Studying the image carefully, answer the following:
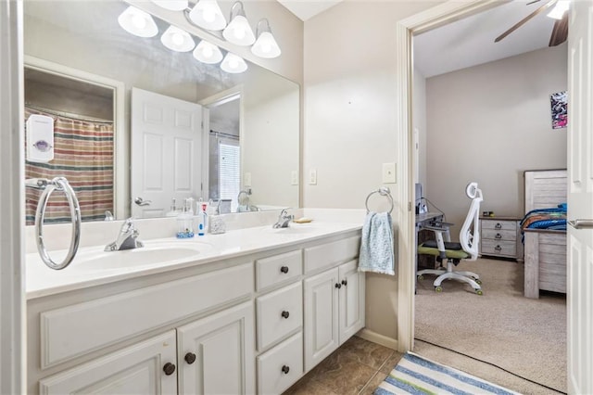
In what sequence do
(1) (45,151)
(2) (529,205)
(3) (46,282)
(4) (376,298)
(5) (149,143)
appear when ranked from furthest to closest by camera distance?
(2) (529,205), (4) (376,298), (5) (149,143), (1) (45,151), (3) (46,282)

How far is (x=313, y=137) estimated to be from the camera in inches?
83.3

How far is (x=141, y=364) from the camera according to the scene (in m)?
0.78

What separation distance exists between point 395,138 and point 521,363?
1492mm

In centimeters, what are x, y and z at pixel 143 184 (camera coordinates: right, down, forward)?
(-74, -6, 131)

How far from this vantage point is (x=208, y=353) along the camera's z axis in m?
0.93

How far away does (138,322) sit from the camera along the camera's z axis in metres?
0.77

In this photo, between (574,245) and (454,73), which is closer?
(574,245)

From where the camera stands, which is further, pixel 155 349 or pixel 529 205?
pixel 529 205

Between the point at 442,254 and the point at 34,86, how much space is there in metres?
3.25

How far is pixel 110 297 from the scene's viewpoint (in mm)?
719

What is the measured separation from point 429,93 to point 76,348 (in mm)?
5373

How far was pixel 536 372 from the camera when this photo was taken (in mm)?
1484

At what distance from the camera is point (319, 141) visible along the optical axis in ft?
6.83

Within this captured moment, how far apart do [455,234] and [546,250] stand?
2017 mm

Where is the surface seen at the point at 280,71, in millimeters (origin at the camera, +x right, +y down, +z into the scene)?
(-120, -932, 2020)

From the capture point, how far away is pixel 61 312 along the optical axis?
646 mm

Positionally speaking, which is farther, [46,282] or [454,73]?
[454,73]

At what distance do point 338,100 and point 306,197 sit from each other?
2.52 ft

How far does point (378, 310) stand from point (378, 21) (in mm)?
1888

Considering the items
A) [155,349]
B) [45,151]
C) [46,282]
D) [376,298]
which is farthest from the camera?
[376,298]

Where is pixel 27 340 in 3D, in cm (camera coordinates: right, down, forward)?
(-60, 32, 60)

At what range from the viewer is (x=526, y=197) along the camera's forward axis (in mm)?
3812
